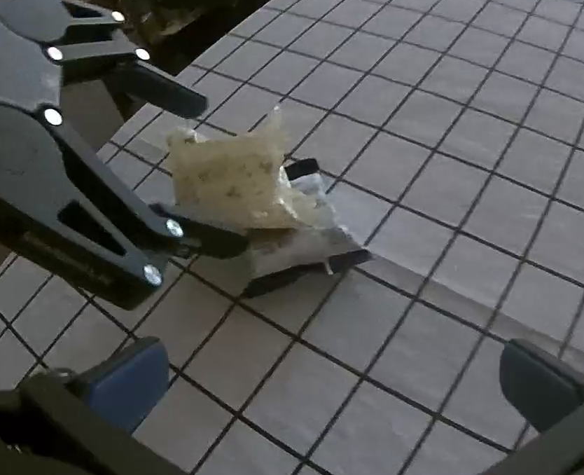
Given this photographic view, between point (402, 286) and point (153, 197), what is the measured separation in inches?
6.63

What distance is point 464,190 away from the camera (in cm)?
28.5

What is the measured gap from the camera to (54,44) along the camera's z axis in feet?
0.665

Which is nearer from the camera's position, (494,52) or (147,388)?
(147,388)

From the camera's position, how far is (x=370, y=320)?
0.827 feet

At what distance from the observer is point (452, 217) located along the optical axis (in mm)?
277

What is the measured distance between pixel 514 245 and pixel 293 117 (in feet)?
0.557

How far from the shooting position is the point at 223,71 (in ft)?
1.294

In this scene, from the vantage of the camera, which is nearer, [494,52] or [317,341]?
[317,341]

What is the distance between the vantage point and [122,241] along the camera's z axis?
17.4 centimetres

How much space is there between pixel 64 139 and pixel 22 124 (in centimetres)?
1.7

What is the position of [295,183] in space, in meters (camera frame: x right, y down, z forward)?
(0.002, -0.031, 0.295)

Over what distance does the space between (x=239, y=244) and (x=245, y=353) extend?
59mm

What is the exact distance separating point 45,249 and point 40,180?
2.3cm

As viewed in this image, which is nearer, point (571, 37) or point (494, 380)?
point (494, 380)

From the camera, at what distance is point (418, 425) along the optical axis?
0.711 ft

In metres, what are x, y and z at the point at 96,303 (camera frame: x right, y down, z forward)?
(-0.115, 0.039, 0.289)

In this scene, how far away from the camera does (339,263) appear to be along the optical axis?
26.1 centimetres

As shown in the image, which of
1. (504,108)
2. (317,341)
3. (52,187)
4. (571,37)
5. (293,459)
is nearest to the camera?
(52,187)

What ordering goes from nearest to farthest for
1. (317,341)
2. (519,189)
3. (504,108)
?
(317,341)
(519,189)
(504,108)

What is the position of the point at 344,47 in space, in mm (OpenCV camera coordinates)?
(39, -146, 384)

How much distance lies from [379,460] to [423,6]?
358 millimetres

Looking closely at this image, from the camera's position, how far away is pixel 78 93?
1680mm
